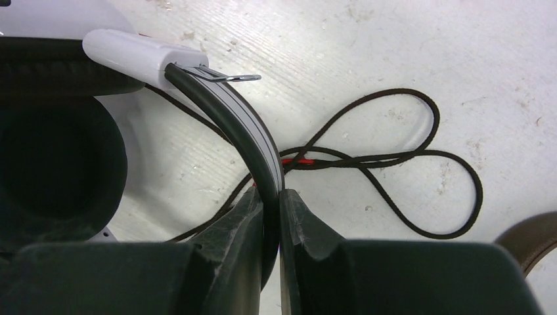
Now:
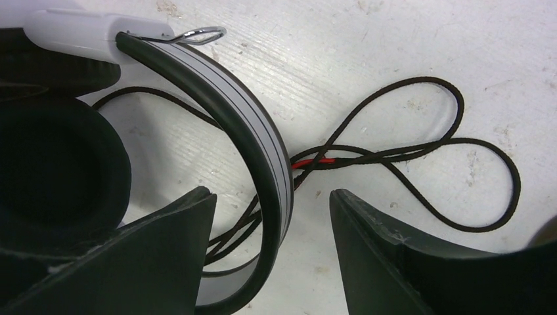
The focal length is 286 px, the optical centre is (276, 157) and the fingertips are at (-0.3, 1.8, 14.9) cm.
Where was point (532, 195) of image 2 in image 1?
[495, 205]
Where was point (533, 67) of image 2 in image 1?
[507, 86]
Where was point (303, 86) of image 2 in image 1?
[290, 88]
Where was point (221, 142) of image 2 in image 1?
[205, 138]
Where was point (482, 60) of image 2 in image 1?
[461, 76]
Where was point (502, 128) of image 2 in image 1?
[474, 142]
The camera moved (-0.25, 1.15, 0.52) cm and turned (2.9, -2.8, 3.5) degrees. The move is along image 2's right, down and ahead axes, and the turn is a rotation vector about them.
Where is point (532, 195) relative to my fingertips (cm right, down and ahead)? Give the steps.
In image 1: (495, 205)
Lens distortion: small
With the camera's turn undone = (495, 205) rotated by (-2.9, 2.8, -3.5) degrees = (523, 208)
Shift in y = 208 − 195 = 13 px
Pixels from centre = 208 − 157 = 51 px
Depth = (focal length × move down − pixels from centre × move ahead) / shift = (286 × 1.15 − 51 × 0.52) / 13 = (328.9 − 26.52) / 13 = 302.38 / 13 = 23.3 cm
Right of the camera ≈ 21.2 cm
Down from the camera ≈ 3.1 cm
From the fingertips = (right, down, depth) − fingertips = (21.2, 3.1, 23.3) − (-0.3, 1.8, 14.9) = (21.5, 1.3, 8.4) cm
Between the fingers? no
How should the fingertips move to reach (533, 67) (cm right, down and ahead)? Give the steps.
In image 1: (507, 86)
Lens distortion: small
With the camera's turn undone = (507, 86) rotated by (-2.9, 2.8, -3.5) degrees = (523, 84)
Shift in y = 84 − 67 = 17 px
Pixels from centre = 84 − 157 = -73 px
Depth = (focal length × move down − pixels from centre × move ahead) / shift = (286 × 1.15 − (-73) × 0.52) / 17 = (328.9 − (-37.96)) / 17 = 366.86 / 17 = 21.6 cm
Right of the camera ≈ 19.7 cm
Down from the camera ≈ -6.9 cm
From the fingertips = (right, down, depth) − fingertips = (19.7, -6.9, 21.6) − (-0.3, 1.8, 14.9) = (20.0, -8.7, 6.7) cm
Between the fingers? no
